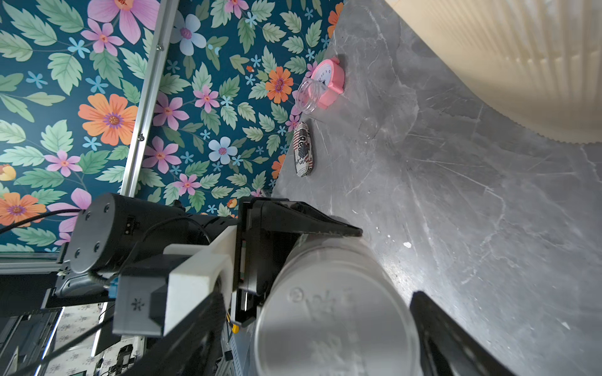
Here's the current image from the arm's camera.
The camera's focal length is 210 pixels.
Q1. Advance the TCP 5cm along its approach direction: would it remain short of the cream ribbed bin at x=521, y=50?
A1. yes

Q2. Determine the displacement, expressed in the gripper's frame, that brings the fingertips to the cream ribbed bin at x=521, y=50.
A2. Go 10.8cm to the right, 9.7cm up and 6.4cm forward.

